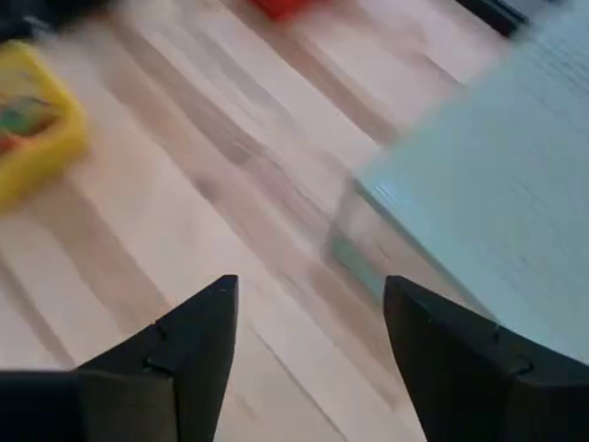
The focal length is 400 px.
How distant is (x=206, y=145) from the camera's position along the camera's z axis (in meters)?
0.41

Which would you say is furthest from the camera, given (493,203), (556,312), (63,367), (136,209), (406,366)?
(136,209)

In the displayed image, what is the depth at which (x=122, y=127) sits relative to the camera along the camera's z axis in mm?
413

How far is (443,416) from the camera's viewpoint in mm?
77

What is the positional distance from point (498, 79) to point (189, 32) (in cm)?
34.3

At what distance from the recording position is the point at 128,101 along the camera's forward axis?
425 millimetres

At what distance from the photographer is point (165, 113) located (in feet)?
1.39

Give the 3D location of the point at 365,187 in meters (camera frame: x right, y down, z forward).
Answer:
(0.044, -0.021, 0.253)

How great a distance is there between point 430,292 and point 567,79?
283 mm

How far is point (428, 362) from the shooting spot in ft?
0.27

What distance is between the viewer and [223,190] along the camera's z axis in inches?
15.55

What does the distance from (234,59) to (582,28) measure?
12.68 inches

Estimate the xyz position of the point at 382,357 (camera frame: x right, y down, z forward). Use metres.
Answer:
(0.076, 0.119, 0.348)

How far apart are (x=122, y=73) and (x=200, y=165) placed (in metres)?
0.15

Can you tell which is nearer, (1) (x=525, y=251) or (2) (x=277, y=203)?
(1) (x=525, y=251)

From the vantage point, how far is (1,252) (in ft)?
1.17

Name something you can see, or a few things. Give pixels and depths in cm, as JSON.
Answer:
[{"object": "large pale green perforated box", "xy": [530, 172], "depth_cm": 26.3}]
